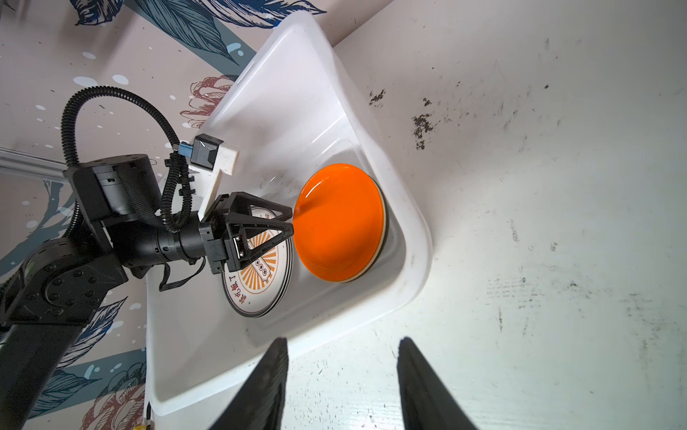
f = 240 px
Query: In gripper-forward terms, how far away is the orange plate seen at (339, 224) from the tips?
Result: 23.9 centimetres
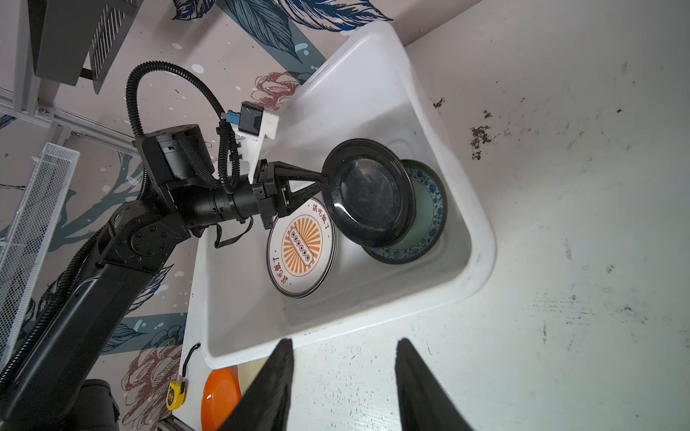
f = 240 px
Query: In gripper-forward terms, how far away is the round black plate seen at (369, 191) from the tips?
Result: 25.3 centimetres
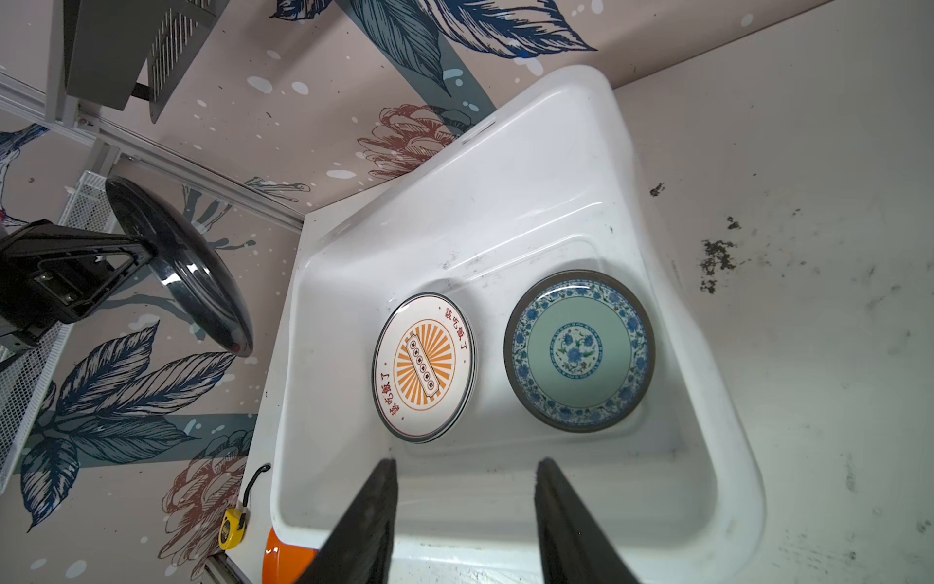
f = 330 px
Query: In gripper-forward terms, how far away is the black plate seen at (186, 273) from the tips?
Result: 18.7 centimetres
